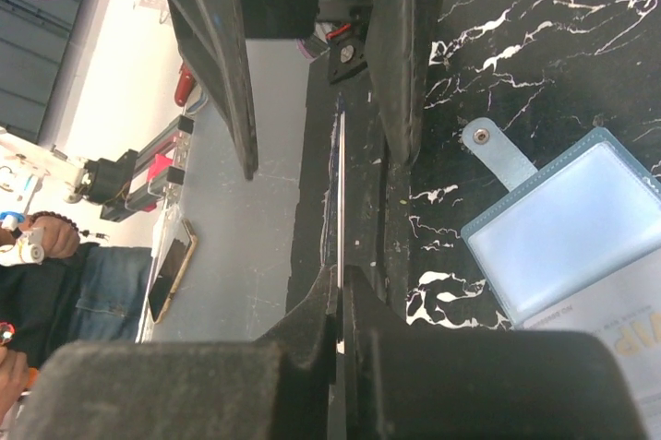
> How far should the hand move laterally to line up with the white credit card at (658, 310)?
(1) left by 14.1 centimetres (2) right by 14.1 centimetres
(2) right by 14.1 centimetres
> Guess how far the white credit card at (658, 310) is from the lens.
(1) 26.5 centimetres (2) 17.7 centimetres
(2) 17.7 centimetres
